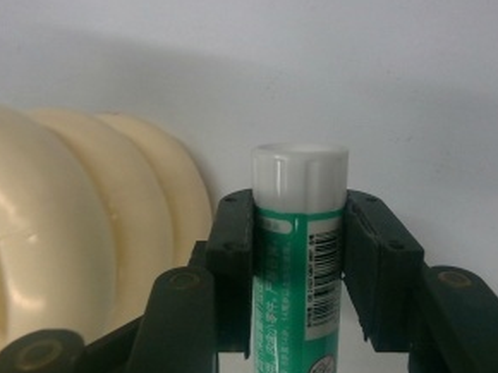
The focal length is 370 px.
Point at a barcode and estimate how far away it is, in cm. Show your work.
Location: (323, 281)
Endpoints: (323, 232), (323, 334)
Apparent size = 334 − 232 = 102 px
Physical size ≈ 2.3 cm
Distance from the camera = focal length × physical size / apparent size = 370 × 2.3 / 102 = 8.3 cm
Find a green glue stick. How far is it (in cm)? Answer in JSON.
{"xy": [299, 171], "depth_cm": 8.4}
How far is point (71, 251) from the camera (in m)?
0.100
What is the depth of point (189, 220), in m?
0.154
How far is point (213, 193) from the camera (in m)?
0.177
